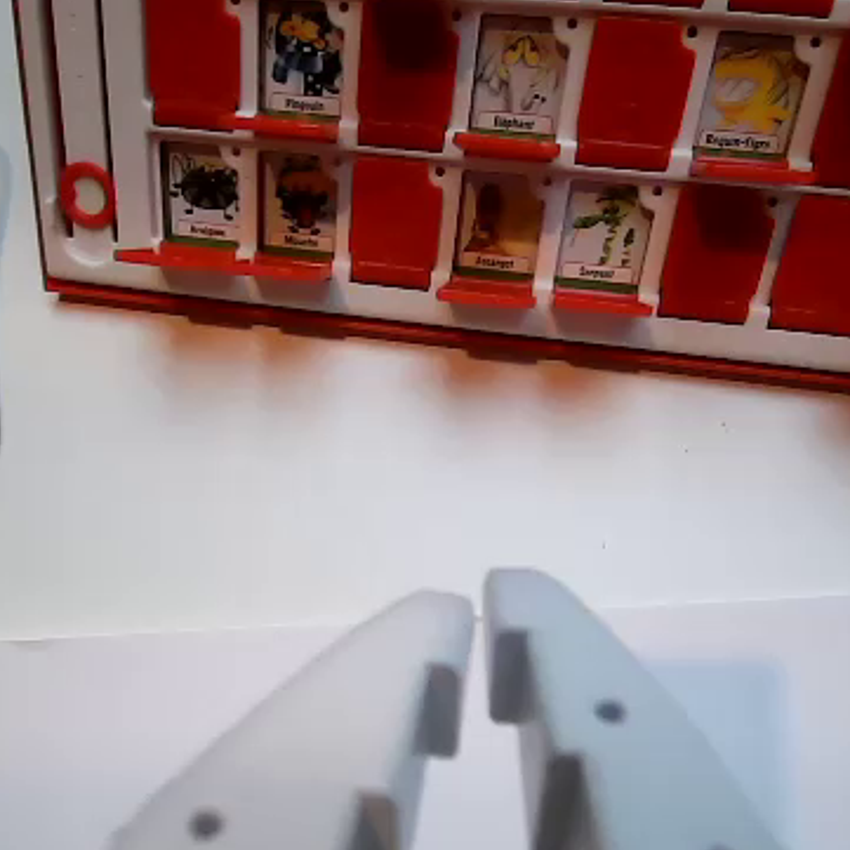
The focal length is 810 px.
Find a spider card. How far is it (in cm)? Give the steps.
Pixel: (201, 184)
Edges: (163, 195), (238, 195)
Size in pixels = 238 − 163 = 75 px
Actual size ≈ 2.4 cm
Depth = focal length × actual size / size in pixels = 810 × 2.4 / 75 = 25.9 cm
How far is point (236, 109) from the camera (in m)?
0.24
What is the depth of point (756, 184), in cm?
22.3
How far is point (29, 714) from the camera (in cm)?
23.1
